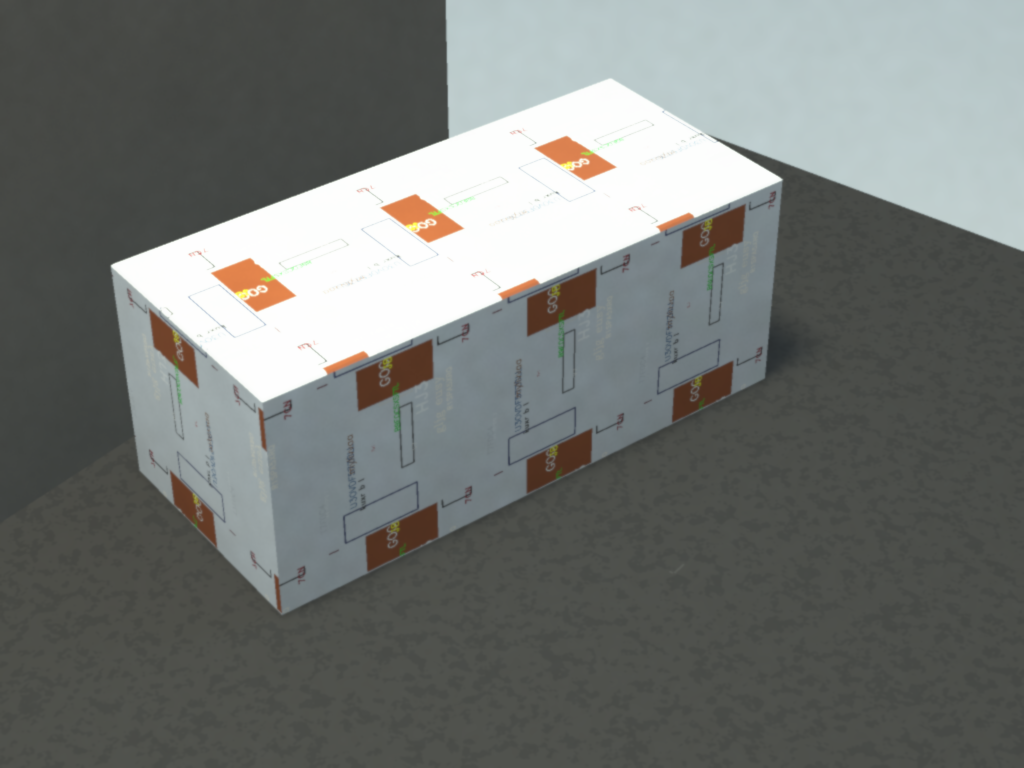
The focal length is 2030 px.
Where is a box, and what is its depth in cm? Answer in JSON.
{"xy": [444, 333], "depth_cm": 69.6}
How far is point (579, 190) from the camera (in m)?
0.763
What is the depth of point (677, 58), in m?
2.703
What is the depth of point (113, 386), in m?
0.982
